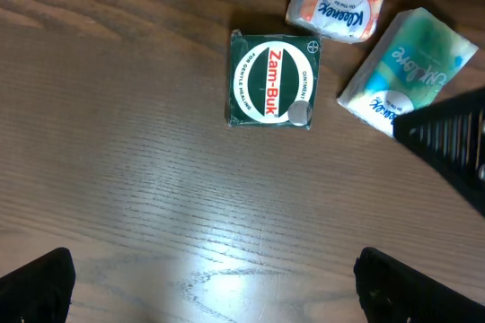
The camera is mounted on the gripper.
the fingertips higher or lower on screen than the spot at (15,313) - Higher
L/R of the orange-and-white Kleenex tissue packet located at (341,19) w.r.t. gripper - Right
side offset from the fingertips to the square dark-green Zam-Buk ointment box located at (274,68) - 4.4 centimetres right
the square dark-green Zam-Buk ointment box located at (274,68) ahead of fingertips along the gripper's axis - 13.7 centimetres
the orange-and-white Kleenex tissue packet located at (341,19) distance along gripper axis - 13.7 centimetres
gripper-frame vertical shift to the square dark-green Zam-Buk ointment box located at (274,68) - 4.2 centimetres up
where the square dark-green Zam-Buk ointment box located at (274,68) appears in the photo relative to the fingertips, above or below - Above
